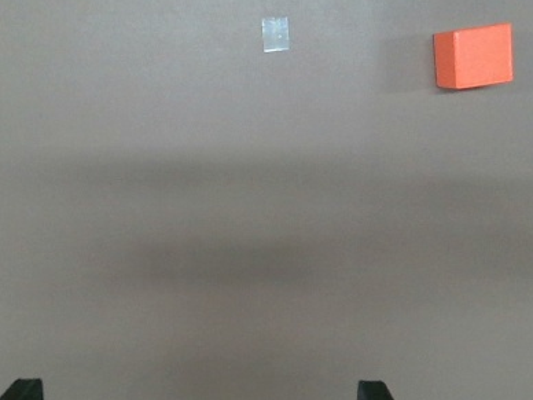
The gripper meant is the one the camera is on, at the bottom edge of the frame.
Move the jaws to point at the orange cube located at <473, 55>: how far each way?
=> right: 21.3 centimetres, then up: 15.2 centimetres
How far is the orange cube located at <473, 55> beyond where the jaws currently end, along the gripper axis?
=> 30.2 centimetres
